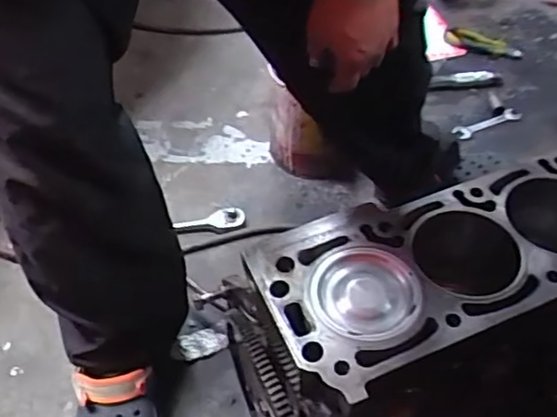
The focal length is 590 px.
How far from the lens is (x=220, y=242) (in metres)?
1.033

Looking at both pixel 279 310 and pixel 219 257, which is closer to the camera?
pixel 279 310

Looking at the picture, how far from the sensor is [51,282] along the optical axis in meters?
0.685

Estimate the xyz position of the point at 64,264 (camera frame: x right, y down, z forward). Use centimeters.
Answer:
(-24.0, 6.2, 66.6)

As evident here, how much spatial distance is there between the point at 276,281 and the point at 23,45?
272mm

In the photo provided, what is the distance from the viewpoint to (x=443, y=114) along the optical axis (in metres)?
1.238

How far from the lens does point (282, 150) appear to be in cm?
111.5

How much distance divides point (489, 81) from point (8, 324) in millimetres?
1042

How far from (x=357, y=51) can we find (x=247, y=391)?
419 millimetres

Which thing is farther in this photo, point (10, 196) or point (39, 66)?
point (10, 196)

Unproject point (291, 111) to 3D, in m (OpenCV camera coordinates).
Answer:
(0.023, -0.164, 1.002)

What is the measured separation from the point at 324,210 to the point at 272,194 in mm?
104

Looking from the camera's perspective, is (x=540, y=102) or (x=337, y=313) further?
(x=540, y=102)

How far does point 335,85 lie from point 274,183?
489 millimetres

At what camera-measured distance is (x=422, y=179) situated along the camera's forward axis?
96.2 centimetres

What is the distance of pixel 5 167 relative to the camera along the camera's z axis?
573 mm

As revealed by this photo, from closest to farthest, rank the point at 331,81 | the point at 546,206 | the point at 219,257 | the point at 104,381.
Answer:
the point at 546,206 < the point at 331,81 < the point at 104,381 < the point at 219,257

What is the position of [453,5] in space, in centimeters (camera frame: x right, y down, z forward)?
(42.7, -49.4, 145.3)

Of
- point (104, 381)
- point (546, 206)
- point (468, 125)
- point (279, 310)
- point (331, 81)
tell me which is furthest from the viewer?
point (468, 125)

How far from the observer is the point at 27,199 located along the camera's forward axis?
0.579 metres

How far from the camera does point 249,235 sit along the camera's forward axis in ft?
3.348

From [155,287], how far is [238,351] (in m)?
0.170

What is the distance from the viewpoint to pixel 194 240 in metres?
1.042
